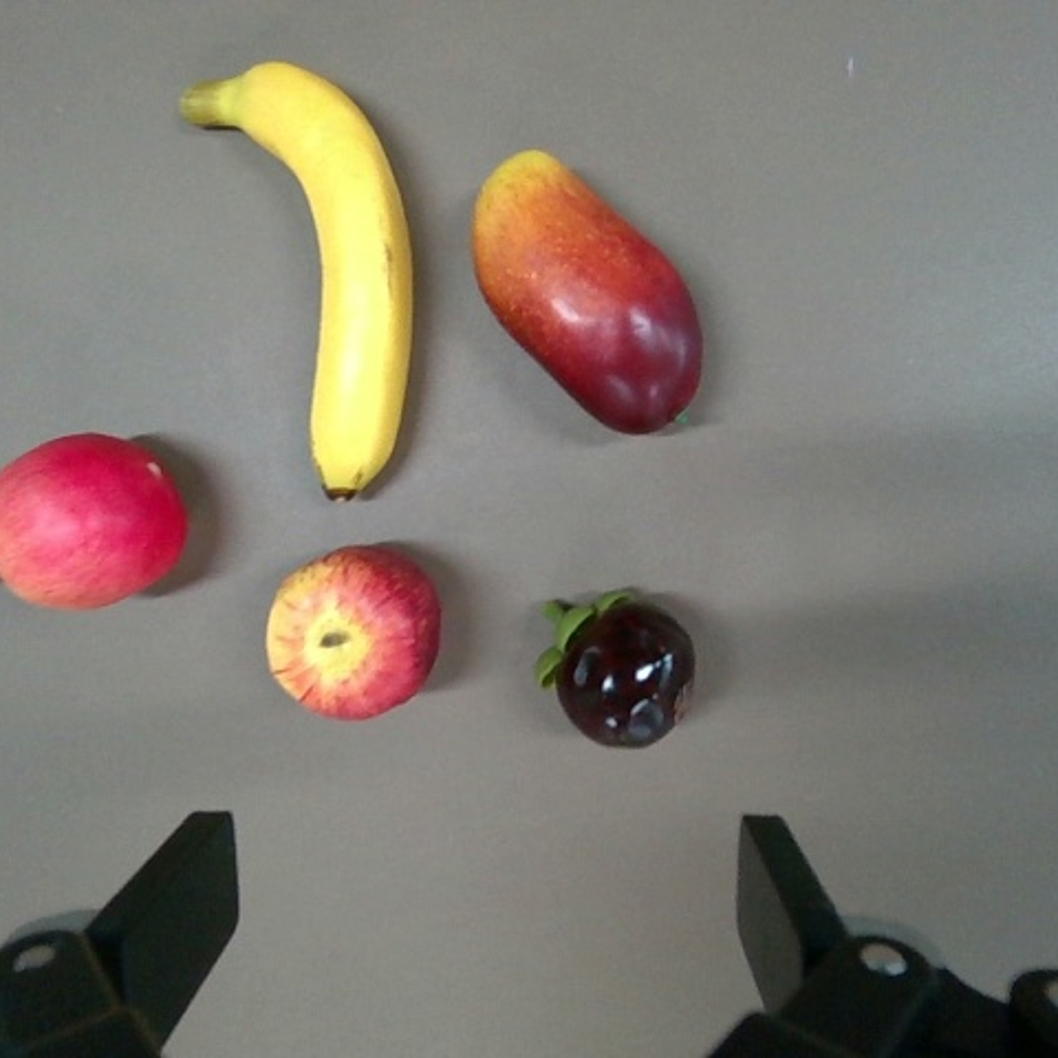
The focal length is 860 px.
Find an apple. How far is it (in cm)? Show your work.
Position in the image: (353, 616)
Edges: (353, 545), (353, 719)
Size in pixels = 719 − 545 = 174 px
Real size ≈ 7.0 cm
Depth = focal length × real size / size in pixels = 860 × 7.0 / 174 = 34.6 cm
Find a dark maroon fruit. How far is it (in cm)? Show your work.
Position in the image: (618, 666)
Edges: (538, 668), (693, 668)
Size in pixels = 693 − 538 = 155 px
Real size ≈ 6.5 cm
Depth = focal length × real size / size in pixels = 860 × 6.5 / 155 = 36.1 cm
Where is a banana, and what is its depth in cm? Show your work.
Position in the image: (281, 104)
Edges: (258, 65), (396, 432)
Size in pixels = √((396 − 258)² + (432 − 65)²) = 392 px
Real size ≈ 16.3 cm
Depth = focal length × real size / size in pixels = 860 × 16.3 / 392 = 35.8 cm
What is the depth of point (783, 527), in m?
0.376
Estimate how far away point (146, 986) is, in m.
0.117
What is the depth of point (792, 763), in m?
0.388
